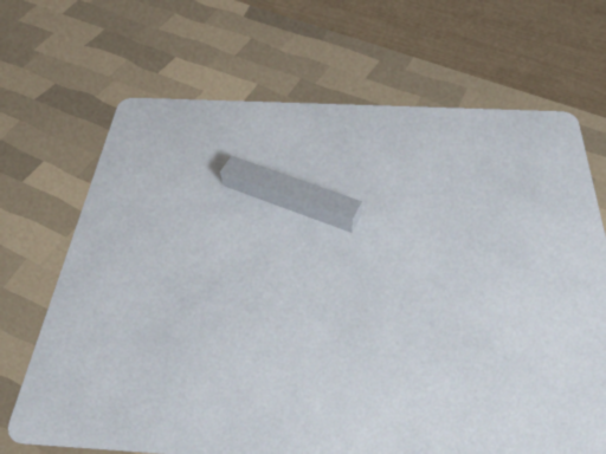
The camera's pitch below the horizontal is 55°.
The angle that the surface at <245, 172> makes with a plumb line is 90°.
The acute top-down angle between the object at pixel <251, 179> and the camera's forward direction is 62°.
